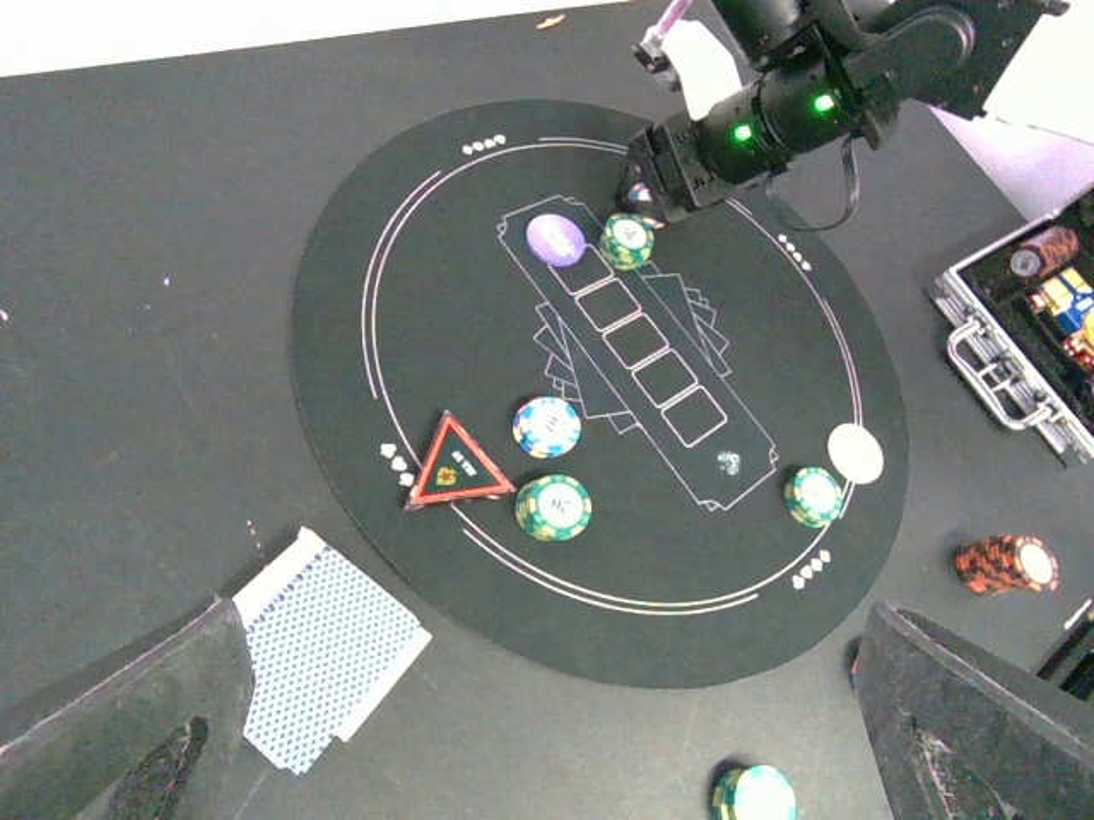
Always grabbing the rightmost remaining item in view, which of the white disc at (857, 453) or the red triangle at (457, 470) gets picked second?
A) the red triangle
B) the white disc
A)
In a horizontally flipped copy of this photo, which side would the purple disc at (556, 240) be on compared with the white disc at (857, 453), right or left?
A) left
B) right
B)
Which of the purple disc at (556, 240) or the white disc at (857, 453) has the larger y coordinate if y increases upward in the image?
A) the white disc
B) the purple disc
B)
